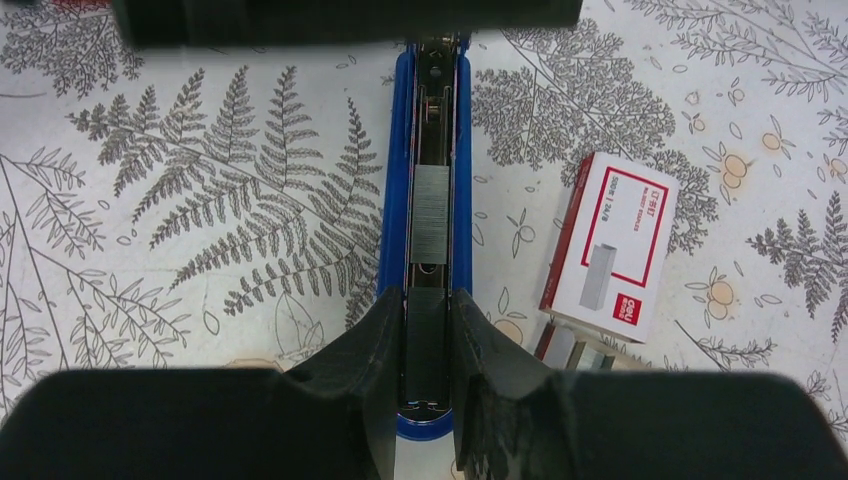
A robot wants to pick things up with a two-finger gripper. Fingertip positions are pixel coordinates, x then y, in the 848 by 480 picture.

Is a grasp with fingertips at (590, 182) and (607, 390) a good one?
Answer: No

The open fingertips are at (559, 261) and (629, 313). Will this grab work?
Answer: No

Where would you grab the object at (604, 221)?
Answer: [[530, 240], [673, 293]]

